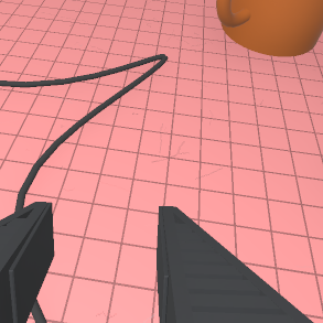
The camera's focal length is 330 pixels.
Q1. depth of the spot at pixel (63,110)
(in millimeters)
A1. 206 millimeters.

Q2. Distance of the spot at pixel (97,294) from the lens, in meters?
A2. 0.146 meters.

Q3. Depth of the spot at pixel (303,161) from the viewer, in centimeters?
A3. 20.2 centimeters.

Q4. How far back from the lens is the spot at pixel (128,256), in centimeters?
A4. 15.8 centimeters.

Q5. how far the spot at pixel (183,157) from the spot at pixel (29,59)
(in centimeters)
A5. 13.7 centimeters.

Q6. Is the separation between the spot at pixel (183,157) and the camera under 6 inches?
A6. No.

